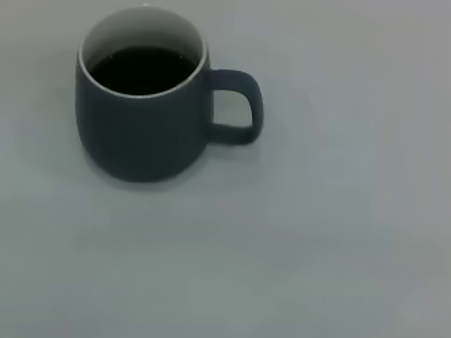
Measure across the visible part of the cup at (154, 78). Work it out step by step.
Real size ≈ 10.9 cm
Edges: (125, 9), (191, 163)
Size in the image = sqrt((191 - 125)^2 + (163 - 9)^2) = 168 px
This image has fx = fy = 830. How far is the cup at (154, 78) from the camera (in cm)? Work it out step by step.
Depth = focal length * real size / size in the image = 830 * 10.9 / 168 = 53.9 cm
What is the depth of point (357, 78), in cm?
60.7
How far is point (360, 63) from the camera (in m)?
0.615
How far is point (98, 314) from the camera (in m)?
0.517
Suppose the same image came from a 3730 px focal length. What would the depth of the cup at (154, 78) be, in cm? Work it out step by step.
Depth = focal length * real size / size in the image = 3730 * 10.9 / 168 = 242.0 cm
